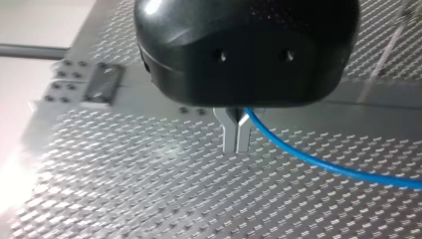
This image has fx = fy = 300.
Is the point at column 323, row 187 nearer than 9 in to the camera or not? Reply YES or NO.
NO
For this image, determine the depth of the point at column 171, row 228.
around 15.8 in
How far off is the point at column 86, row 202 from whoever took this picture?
around 16.8 in
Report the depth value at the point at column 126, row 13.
around 26.4 in
